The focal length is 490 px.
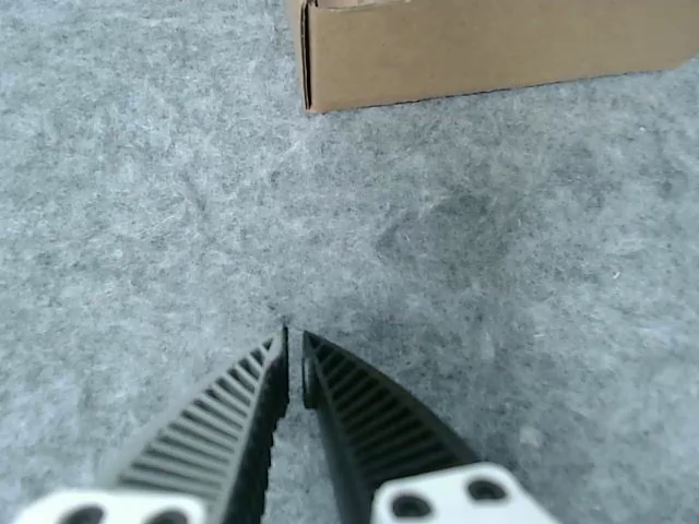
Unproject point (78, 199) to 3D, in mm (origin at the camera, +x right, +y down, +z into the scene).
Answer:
(-87, -21, 160)

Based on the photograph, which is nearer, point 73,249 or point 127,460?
point 127,460

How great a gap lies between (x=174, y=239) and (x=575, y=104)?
13.7cm

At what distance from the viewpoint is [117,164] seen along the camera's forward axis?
0.533ft

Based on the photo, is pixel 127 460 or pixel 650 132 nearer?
pixel 127 460

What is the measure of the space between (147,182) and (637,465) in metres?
0.17

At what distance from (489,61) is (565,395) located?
0.10 metres

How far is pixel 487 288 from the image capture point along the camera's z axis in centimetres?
15.0

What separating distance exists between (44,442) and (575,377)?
0.508 ft

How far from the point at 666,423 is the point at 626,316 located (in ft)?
0.10

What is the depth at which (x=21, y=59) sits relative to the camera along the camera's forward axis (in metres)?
0.17

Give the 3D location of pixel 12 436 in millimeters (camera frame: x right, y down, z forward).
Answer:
(-98, 50, 143)

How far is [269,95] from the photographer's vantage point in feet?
0.55

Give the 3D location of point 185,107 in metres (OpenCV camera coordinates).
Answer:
(-0.055, -0.053, 0.167)

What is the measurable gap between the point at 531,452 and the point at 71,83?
7.46 inches

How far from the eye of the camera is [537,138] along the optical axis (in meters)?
0.16

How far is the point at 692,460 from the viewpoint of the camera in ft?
0.46

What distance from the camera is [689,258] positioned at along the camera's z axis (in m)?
0.15

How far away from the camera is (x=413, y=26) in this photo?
134 mm

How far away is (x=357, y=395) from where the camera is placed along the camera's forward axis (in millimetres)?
102
